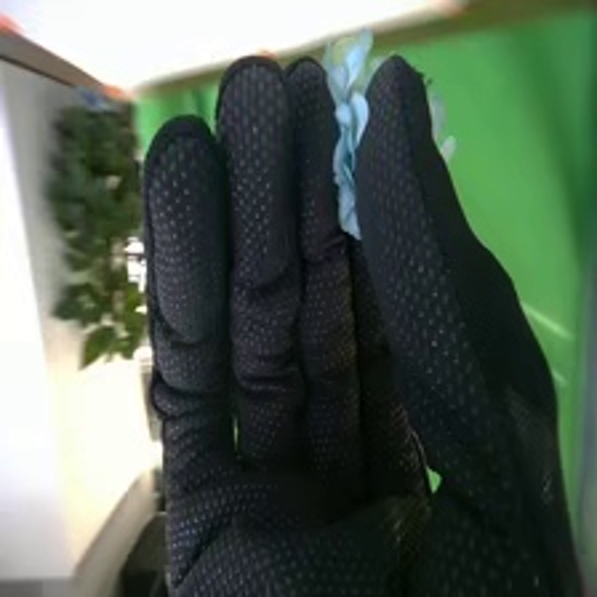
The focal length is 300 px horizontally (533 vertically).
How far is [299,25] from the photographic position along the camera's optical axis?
0.22 metres

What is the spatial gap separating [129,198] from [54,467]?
133.3 centimetres

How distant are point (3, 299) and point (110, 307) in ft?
2.19

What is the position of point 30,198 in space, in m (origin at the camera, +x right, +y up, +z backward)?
(-2.002, 0.407, -2.207)

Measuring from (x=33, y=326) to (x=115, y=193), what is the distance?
0.81m

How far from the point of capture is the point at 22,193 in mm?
2152

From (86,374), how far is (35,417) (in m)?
0.39

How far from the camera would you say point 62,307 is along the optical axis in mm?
2450

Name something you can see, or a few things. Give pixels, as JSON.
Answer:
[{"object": "light blue flower", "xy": [350, 139]}]

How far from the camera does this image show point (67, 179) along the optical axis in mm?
2455

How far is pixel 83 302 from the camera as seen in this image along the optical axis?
2595 mm

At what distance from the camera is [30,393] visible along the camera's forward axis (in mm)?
2295

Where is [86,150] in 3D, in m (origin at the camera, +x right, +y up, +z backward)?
(-1.756, 0.671, -2.439)

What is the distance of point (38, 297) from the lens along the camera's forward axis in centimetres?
226.6

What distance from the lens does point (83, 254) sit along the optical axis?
2547 millimetres
